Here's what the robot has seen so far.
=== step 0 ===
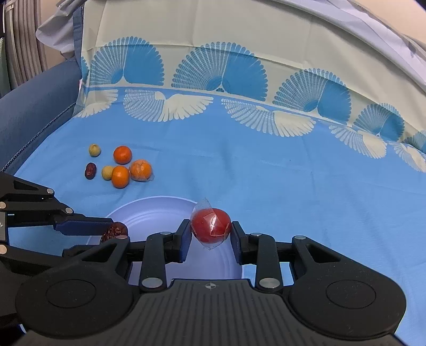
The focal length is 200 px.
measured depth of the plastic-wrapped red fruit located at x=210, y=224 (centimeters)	14
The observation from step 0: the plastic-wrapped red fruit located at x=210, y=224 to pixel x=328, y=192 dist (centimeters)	29
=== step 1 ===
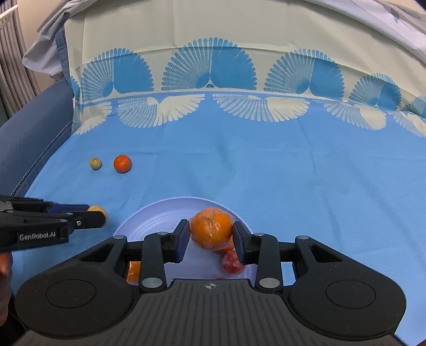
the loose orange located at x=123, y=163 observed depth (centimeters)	37
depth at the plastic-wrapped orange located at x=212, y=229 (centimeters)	14
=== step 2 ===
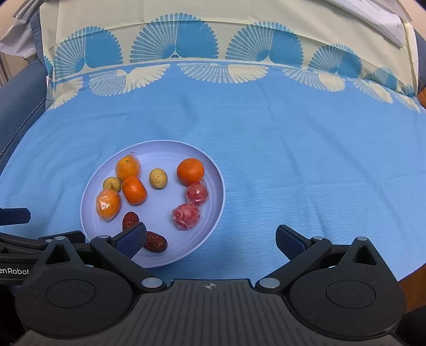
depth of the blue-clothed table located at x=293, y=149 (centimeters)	33
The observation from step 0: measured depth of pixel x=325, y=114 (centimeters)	54
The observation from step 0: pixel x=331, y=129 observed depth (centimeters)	50
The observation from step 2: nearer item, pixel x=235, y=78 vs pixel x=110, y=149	pixel x=110, y=149
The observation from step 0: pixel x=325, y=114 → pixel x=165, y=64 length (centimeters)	52
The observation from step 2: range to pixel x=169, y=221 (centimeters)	24
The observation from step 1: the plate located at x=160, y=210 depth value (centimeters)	28
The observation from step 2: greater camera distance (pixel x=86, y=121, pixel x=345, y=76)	pixel x=345, y=76
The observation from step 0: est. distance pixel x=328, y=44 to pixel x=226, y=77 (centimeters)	34
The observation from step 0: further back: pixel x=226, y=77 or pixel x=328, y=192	pixel x=226, y=77
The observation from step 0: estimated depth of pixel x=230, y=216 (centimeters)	29
